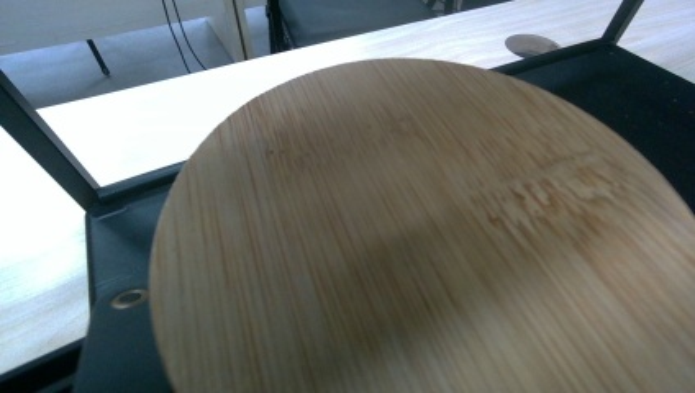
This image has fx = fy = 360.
Is pixel (187, 84) at a shallower depth than pixel (48, 230)? Answer yes or no. -> no
For this image, determine the depth of pixel (251, 85). Report lengths in mm. Reply in plain English. -> From where the picture was taken, pixel (251, 85) is about 264 millimeters away.
Depth estimate for pixel (536, 31), please. Report lengths in mm. Reply in plain English. -> Pixel (536, 31) is at a depth of 330 millimeters.
